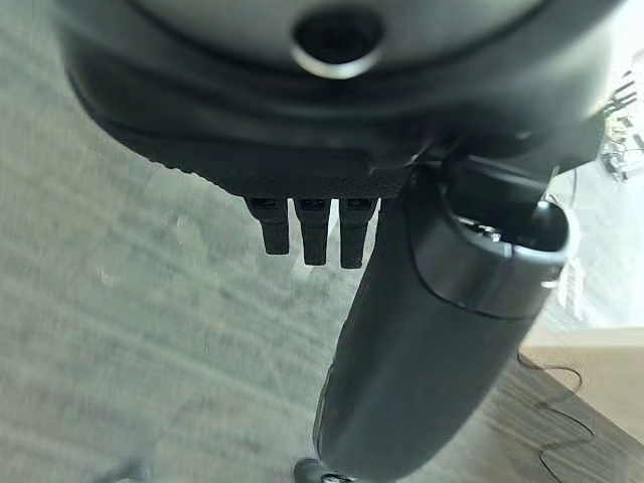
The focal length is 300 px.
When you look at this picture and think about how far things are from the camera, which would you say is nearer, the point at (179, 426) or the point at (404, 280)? the point at (404, 280)
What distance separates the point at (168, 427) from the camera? ~0.511 metres
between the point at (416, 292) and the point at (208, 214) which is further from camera the point at (208, 214)
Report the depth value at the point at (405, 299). ~0.064 metres
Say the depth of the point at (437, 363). ~0.068 metres
